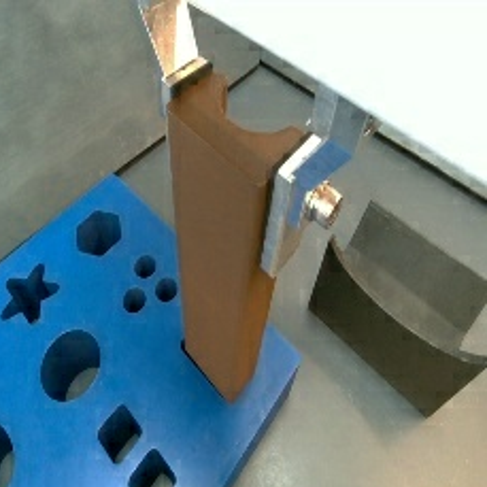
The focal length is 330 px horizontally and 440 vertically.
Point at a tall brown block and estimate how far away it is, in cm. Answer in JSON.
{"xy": [224, 173], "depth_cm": 11.9}
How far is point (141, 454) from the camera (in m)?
0.209
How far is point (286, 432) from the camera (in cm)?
26.3
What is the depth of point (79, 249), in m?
0.301
